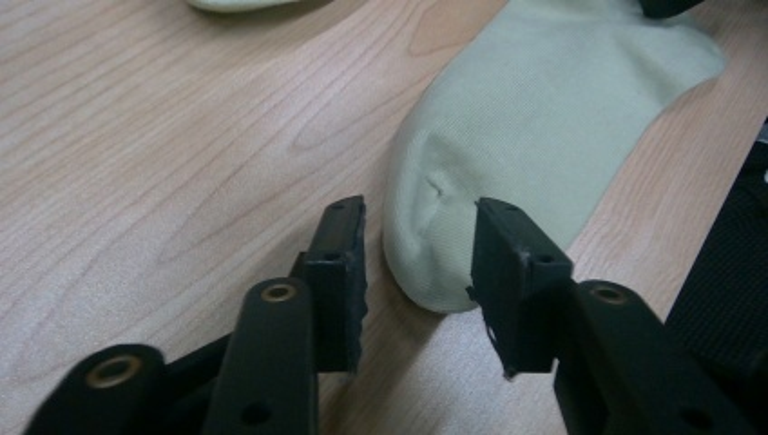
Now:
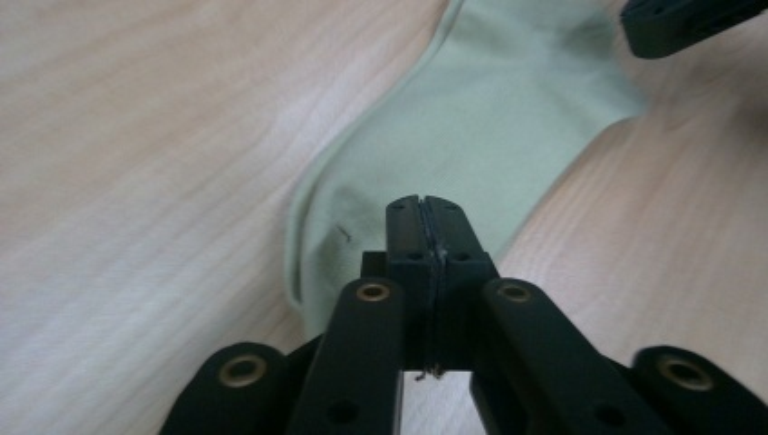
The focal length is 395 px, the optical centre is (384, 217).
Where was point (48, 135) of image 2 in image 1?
out of view
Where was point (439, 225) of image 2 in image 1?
on the gripper
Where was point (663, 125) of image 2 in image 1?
out of view
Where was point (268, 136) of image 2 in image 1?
out of view
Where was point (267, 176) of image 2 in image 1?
out of view
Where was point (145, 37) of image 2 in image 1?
out of view
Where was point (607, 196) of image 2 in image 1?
out of view
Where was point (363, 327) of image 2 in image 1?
on the gripper
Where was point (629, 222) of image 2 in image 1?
out of view
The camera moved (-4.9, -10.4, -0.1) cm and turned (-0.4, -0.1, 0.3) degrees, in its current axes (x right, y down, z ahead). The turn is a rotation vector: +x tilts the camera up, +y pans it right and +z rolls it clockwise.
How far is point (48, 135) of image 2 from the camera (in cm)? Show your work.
Match in image 1: out of view, so can't triangulate
Depth by eye ≈ 13.8 cm
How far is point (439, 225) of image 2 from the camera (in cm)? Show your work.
Match in image 1: it moves with the camera, so can't triangulate
Depth by eye ≈ 9.6 cm
